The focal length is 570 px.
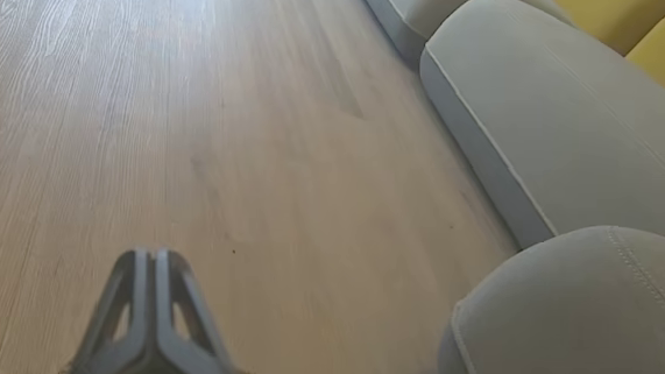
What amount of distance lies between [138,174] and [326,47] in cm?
104.9

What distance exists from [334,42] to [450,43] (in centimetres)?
33.2

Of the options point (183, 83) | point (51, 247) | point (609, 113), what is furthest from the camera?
point (609, 113)

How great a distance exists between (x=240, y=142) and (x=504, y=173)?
26.77 inches

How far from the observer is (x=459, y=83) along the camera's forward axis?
5.676ft

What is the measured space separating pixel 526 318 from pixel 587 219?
574 mm

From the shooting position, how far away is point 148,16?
130.0 centimetres

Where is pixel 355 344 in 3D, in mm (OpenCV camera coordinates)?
(30, 232, 876)

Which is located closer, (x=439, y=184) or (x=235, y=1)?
(x=439, y=184)

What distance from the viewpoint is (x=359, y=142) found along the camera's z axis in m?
1.409

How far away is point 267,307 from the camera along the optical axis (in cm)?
82.5

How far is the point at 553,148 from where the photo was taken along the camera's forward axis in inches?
54.74

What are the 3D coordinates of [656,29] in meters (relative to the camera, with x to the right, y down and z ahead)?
(0.942, -0.472, 2.015)

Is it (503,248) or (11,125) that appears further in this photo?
(503,248)

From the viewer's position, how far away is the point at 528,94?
150.7 cm

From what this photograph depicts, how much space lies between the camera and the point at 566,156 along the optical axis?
4.465ft

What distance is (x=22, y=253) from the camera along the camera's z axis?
632 mm

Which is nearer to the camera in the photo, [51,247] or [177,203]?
[51,247]

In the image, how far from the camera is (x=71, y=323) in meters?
0.607

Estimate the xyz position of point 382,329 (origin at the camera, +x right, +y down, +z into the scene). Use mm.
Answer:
(73, 224, 944)

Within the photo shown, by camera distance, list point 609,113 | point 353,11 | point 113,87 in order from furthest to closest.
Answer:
1. point 353,11
2. point 609,113
3. point 113,87

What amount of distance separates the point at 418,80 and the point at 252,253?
1.267 m

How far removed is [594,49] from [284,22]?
82.3cm
